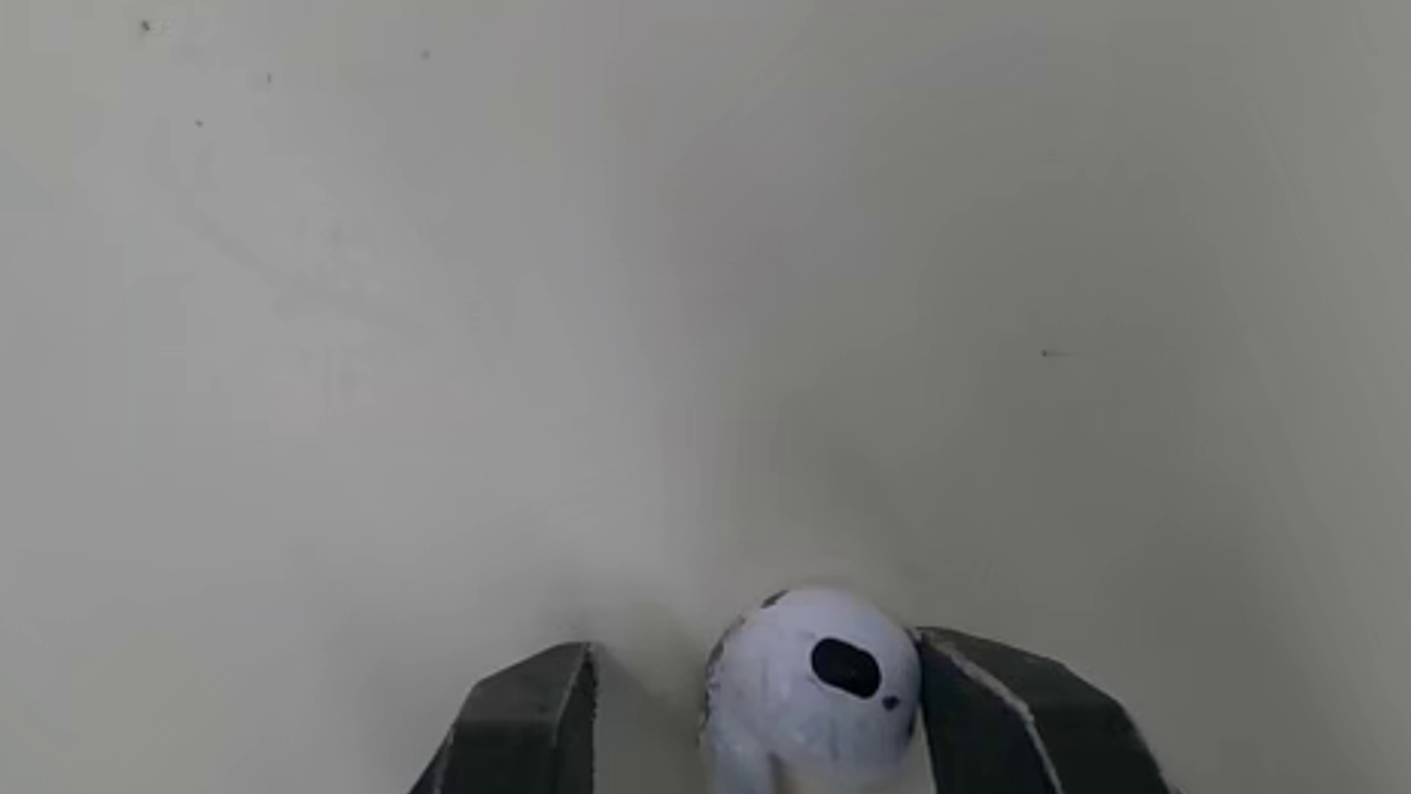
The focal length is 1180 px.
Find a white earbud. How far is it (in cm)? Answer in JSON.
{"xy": [801, 710], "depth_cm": 9.9}
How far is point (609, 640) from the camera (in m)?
0.104
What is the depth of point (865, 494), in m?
0.099
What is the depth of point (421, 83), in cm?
9.4
